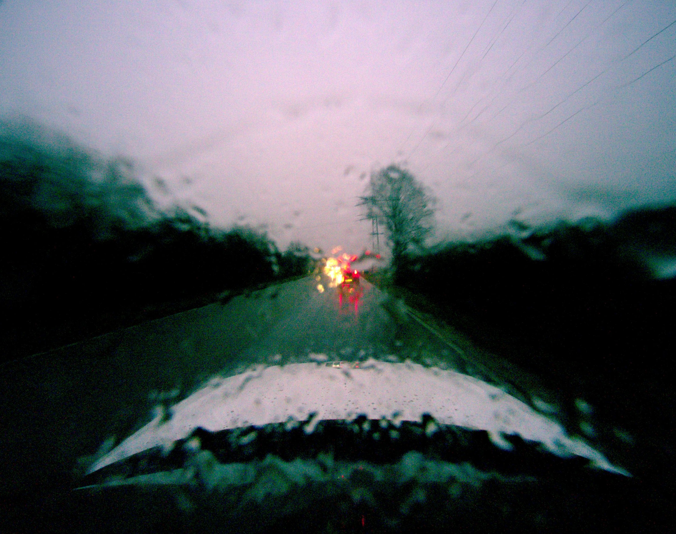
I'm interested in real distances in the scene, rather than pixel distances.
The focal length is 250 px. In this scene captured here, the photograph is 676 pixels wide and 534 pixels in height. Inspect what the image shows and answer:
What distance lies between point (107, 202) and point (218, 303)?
8954mm

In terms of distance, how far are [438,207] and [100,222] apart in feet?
77.5

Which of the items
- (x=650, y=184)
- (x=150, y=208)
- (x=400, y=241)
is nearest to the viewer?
(x=650, y=184)

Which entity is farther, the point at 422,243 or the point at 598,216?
the point at 422,243

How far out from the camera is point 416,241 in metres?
26.7

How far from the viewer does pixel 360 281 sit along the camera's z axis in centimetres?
1765

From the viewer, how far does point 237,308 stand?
9454 mm

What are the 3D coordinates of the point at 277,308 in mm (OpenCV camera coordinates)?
(-2405, 1571, 9355)

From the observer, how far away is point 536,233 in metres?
7.01

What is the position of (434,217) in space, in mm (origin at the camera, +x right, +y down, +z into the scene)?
(8883, -4623, 24527)

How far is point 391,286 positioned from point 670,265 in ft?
44.0

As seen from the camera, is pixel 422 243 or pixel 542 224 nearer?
pixel 542 224

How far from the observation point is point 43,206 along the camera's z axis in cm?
912

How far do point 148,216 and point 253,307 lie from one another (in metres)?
9.32

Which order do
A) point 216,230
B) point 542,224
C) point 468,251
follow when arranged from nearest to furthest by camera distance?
point 542,224, point 468,251, point 216,230

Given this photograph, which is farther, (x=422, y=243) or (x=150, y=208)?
(x=422, y=243)

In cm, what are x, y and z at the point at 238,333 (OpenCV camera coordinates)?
(-242, 157, 586)

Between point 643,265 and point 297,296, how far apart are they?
11203 millimetres

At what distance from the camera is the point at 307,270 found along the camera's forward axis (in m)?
44.6

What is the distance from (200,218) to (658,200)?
21.9m

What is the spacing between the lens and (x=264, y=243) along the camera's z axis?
103 feet

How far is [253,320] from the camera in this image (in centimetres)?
725

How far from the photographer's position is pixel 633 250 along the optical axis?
455 centimetres
